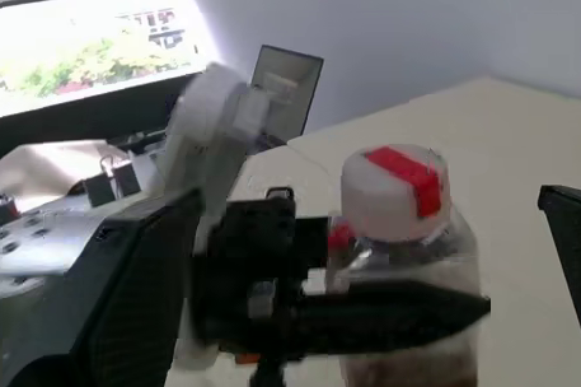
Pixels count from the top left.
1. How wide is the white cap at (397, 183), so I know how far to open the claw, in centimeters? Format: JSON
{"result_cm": 3.6}
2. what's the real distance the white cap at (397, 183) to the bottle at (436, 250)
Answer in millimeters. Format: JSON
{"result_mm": 29}
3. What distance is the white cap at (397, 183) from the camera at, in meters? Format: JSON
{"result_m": 0.161}
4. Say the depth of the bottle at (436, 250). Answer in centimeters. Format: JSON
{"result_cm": 17.0}
